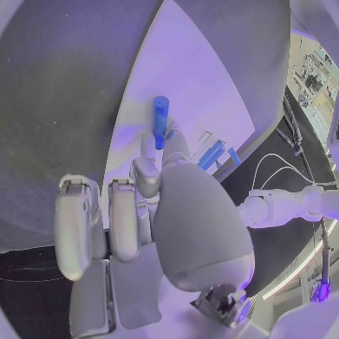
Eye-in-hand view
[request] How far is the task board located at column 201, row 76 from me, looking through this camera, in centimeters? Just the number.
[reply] 10.2
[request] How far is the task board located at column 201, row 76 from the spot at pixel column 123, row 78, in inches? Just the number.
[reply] 2.9
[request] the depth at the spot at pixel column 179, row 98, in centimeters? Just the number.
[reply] 11.1
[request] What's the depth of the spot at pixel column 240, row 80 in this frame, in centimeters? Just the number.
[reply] 12.9
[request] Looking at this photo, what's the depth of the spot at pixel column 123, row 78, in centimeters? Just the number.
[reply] 7.6
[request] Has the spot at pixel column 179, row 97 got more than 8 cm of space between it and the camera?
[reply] Yes
